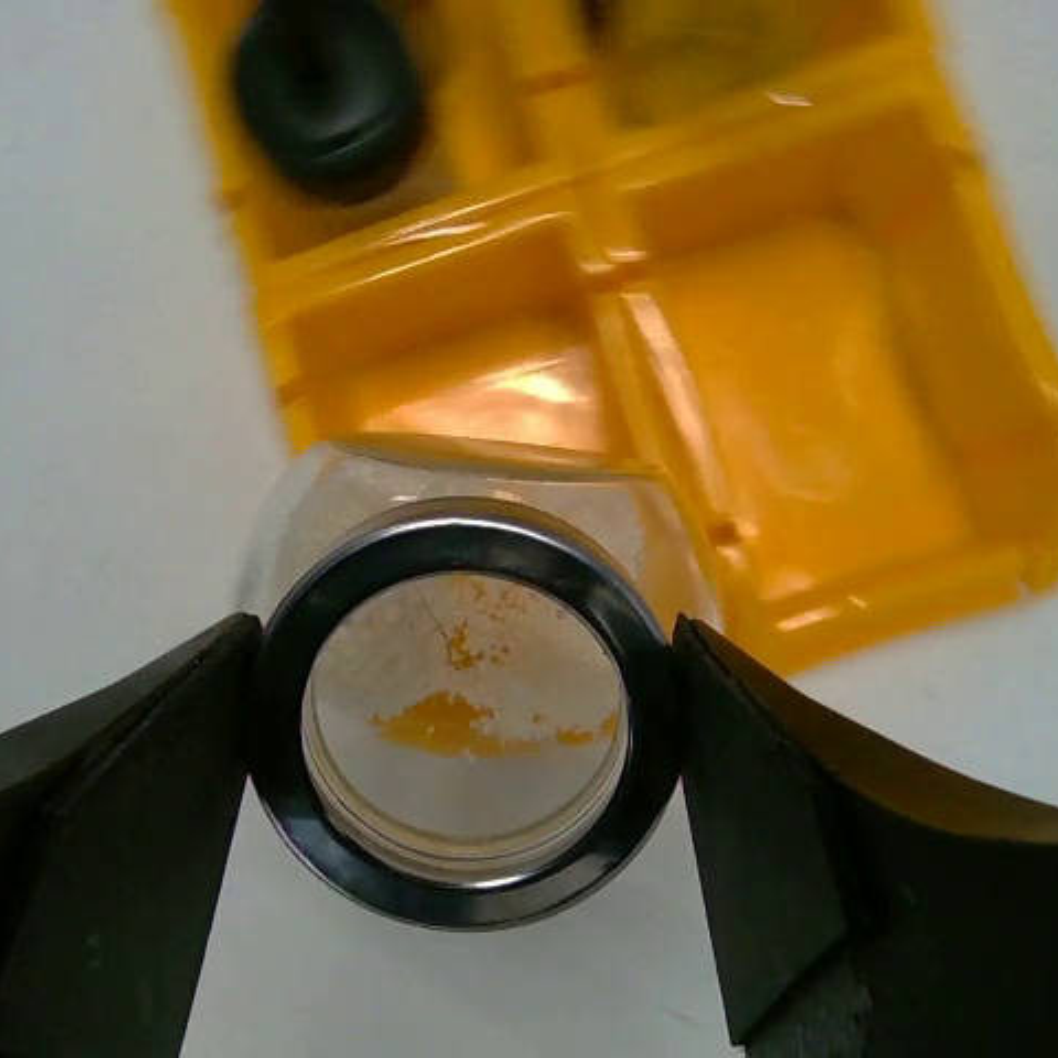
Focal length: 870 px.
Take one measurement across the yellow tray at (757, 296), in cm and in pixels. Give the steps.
Physical size ≈ 24.8 cm
Edge pixels: (263, 335), (1043, 335)
Size in the image = 1043 − 263 = 780 px
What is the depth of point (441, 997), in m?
0.34
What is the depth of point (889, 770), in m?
0.08
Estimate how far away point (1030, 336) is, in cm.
26.1
